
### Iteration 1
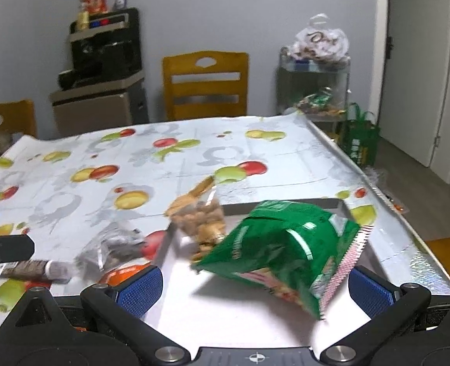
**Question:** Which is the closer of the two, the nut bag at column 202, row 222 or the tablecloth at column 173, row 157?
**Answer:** The nut bag.


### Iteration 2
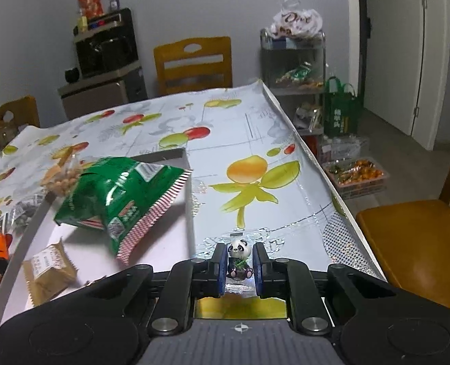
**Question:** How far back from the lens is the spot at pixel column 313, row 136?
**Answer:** 1.48 meters.

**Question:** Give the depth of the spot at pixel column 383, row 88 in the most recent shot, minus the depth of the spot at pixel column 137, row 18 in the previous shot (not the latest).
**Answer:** 0.79 meters.

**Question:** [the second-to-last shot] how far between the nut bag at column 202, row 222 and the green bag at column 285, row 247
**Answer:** 0.11 meters.

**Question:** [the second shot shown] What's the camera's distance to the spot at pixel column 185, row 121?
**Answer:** 0.50 meters.

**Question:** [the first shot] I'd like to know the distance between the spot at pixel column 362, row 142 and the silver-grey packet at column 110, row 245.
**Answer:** 1.56 meters.

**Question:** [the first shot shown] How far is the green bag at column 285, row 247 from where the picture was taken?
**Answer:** 0.20 meters.

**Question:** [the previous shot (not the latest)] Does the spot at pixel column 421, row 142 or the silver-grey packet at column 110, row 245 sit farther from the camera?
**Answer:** The spot at pixel column 421, row 142.

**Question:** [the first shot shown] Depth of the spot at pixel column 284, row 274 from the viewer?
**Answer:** 0.21 meters.

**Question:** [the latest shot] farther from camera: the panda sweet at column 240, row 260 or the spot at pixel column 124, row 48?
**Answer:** The spot at pixel column 124, row 48.

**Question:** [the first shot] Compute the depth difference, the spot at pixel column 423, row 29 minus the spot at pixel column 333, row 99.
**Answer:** 0.35 meters.

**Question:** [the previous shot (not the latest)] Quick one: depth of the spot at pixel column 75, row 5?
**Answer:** 1.26 meters.

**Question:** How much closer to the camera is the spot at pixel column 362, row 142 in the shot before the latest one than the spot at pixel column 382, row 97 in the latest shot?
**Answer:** 0.61 meters.

